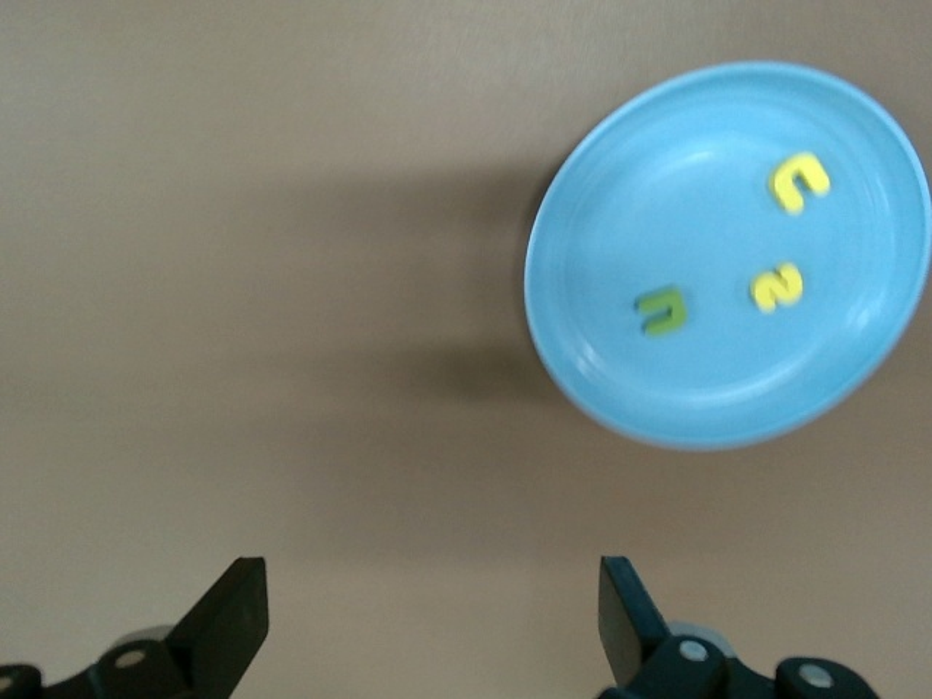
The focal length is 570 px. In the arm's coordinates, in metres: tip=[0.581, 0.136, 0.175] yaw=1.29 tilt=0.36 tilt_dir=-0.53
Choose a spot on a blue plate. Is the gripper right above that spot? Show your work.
Blue plate: pixel (685, 175)
Spot straight below the gripper: (480, 331)
Error right in the image ≈ 0.105 m
Error up in the image ≈ 0.086 m
Image right, in the arm's axes = (cos(yaw), sin(yaw)) = (cos(1.29), sin(1.29)) = (0.277, 0.961)
Image up, in the arm's axes = (-sin(yaw), cos(yaw)) = (-0.961, 0.277)
Move = error right * image right + error up * image up = 0.105 * (0.277, 0.961) + 0.086 * (-0.961, 0.277) = (-0.054, 0.125) m
Goal = tip + move = (0.581, 0.136) + (-0.054, 0.125) = (0.527, 0.261) m
Length of the move = sqrt((-0.054)^2 + 0.125^2) = 0.136 m
Lined up (within 0.02 m)? 0.136 >= 0.02, so no
